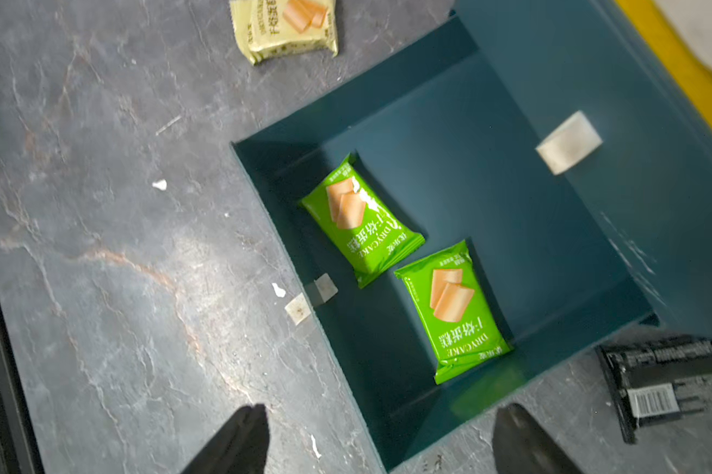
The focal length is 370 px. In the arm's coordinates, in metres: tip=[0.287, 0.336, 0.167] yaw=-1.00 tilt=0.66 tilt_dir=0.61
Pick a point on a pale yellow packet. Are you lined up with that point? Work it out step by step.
Pale yellow packet: at (286, 22)
Spot straight below the gripper: (390, 342)
Offset right in the image ≈ -0.077 m
Offset up in the image ≈ 0.213 m
Image right, in the arm's axes = (cos(yaw), sin(yaw)) = (cos(-1.00), sin(-1.00)) = (0.540, -0.841)
Image up, in the arm's axes = (-sin(yaw), cos(yaw)) = (0.841, 0.540)
Move = offset right × image right + offset up × image up = -0.077 × (0.540, -0.841) + 0.213 × (0.841, 0.540) = (0.138, 0.180) m
Goal = tip + move = (0.287, 0.336) + (0.138, 0.180) = (0.425, 0.516) m
Length of the move = √(0.138² + 0.180²) = 0.227 m
Lined up (within 0.02 m)? 0.227 ≥ 0.02, so no
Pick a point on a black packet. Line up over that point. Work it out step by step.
Black packet: at (674, 384)
Spot straight below the gripper: (390, 342)
Offset right in the image ≈ 0.172 m
Offset up in the image ≈ -0.019 m
Image right, in the arm's axes = (cos(yaw), sin(yaw)) = (cos(-1.00), sin(-1.00)) = (0.540, -0.841)
Image up, in the arm's axes = (-sin(yaw), cos(yaw)) = (0.841, 0.540)
Move = offset right × image right + offset up × image up = 0.172 × (0.540, -0.841) + (-0.019) × (0.841, 0.540) = (0.077, -0.155) m
Goal = tip + move = (0.287, 0.336) + (0.077, -0.155) = (0.364, 0.181) m
Length of the move = √(0.077² + (-0.155)²) = 0.173 m
Lined up before the move (within 0.02 m)? 0.173 ≥ 0.02, so no
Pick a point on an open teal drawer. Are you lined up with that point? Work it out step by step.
Open teal drawer: at (488, 161)
Spot straight below the gripper: (390, 342)
Offset right in the image ≈ 0.070 m
Offset up in the image ≈ 0.117 m
Image right, in the arm's axes = (cos(yaw), sin(yaw)) = (cos(-1.00), sin(-1.00)) = (0.540, -0.841)
Image up, in the arm's axes = (-sin(yaw), cos(yaw)) = (0.841, 0.540)
Move = offset right × image right + offset up × image up = 0.070 × (0.540, -0.841) + 0.117 × (0.841, 0.540) = (0.136, 0.004) m
Goal = tip + move = (0.287, 0.336) + (0.136, 0.004) = (0.423, 0.340) m
Length of the move = √(0.136² + 0.004²) = 0.136 m
Lined up (within 0.02 m)? 0.136 ≥ 0.02, so no
